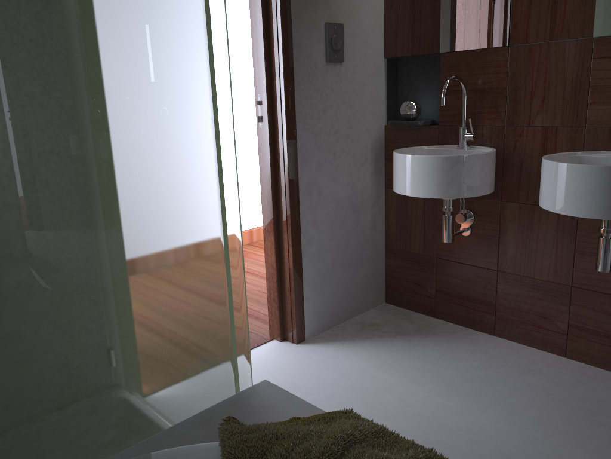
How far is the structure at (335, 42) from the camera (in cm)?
232.0
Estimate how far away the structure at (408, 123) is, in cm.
254.3
